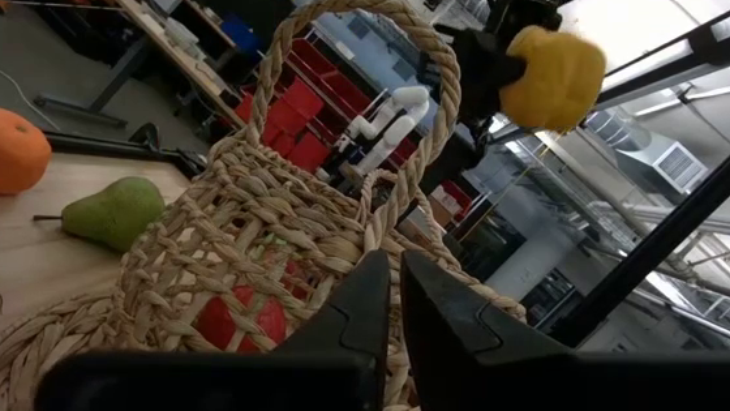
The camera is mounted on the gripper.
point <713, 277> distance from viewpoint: 11 feet
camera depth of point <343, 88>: 11 feet
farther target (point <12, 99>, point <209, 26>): point <209, 26>
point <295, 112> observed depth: 7 feet
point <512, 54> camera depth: 1 foot
